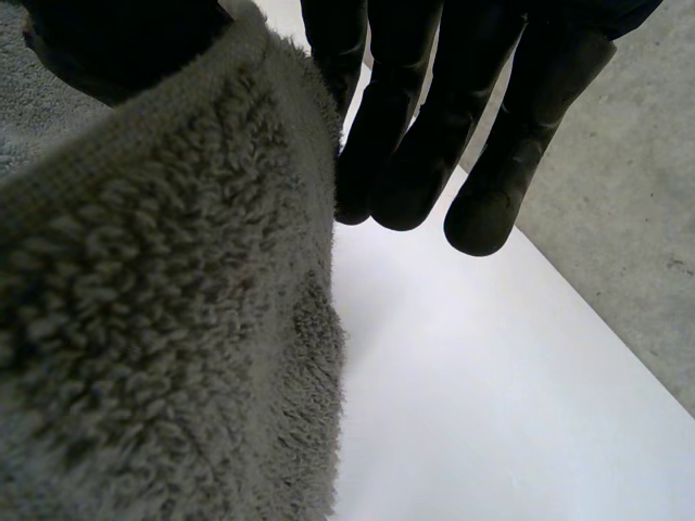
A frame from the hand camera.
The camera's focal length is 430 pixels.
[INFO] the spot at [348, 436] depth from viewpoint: 8.8 inches
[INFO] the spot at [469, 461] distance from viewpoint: 10.2 inches
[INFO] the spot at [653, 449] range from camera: 15.8 inches
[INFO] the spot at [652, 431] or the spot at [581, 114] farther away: The spot at [581, 114]
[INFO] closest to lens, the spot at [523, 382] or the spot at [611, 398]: The spot at [523, 382]
